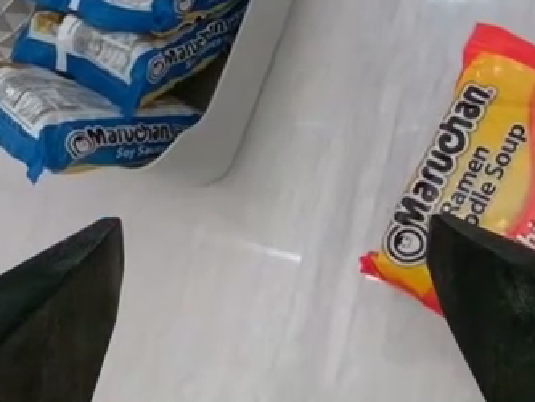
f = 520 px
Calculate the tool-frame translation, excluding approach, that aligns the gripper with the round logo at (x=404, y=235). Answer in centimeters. 7.1 to the right, 7.0 down
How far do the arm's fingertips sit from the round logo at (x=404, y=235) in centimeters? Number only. 16.0
